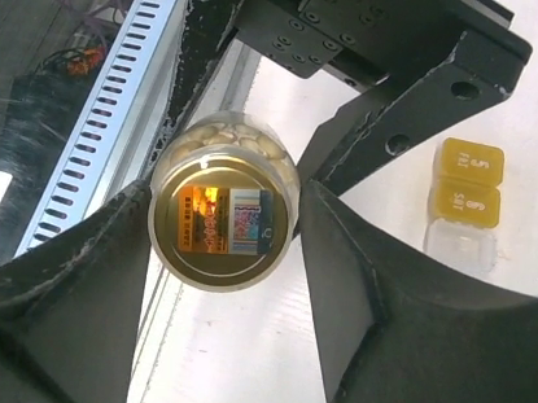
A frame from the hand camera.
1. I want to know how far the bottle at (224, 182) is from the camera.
14.0 cm
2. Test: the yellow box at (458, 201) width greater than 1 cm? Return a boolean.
true
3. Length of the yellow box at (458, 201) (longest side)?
4.4 cm
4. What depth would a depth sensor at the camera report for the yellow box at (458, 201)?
33.4 cm
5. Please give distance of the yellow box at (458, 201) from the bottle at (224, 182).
24.9 cm
